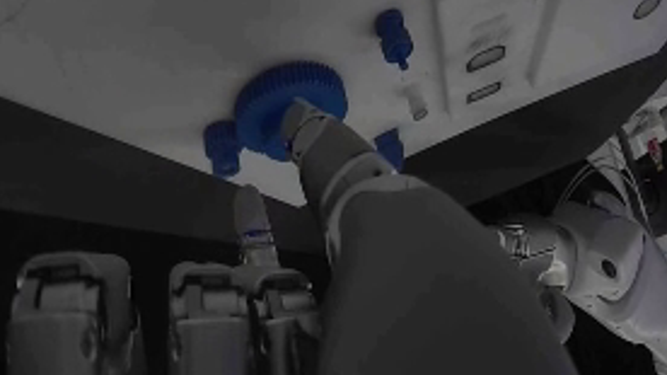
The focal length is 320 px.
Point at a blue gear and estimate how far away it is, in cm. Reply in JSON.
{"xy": [259, 110], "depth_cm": 14.6}
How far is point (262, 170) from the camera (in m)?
0.228
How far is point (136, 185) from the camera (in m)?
0.189
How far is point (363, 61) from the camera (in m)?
0.155
